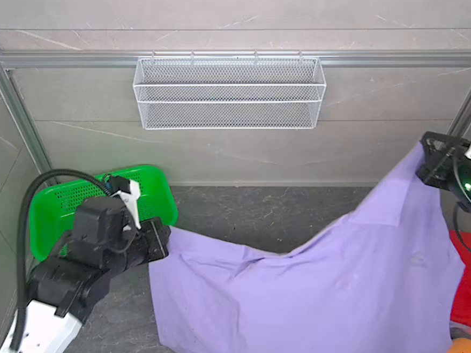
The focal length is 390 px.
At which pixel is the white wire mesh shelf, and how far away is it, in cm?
(162, 98), 89.7 cm
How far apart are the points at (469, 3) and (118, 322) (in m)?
1.075
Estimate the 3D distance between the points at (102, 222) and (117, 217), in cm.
2.2
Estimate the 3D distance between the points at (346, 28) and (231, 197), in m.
0.546
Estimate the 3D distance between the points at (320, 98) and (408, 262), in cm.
42.0
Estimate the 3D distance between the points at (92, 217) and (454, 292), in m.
0.617
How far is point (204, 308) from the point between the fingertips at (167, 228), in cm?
16.7
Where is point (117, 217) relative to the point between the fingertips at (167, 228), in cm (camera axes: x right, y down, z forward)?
-4.0, -2.0, -19.4
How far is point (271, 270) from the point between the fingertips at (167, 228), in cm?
20.4
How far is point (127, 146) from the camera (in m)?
1.142
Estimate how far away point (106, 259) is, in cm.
54.1
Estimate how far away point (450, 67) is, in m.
0.966
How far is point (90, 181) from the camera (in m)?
0.578
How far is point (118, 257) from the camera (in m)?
0.558
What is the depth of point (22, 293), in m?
0.460
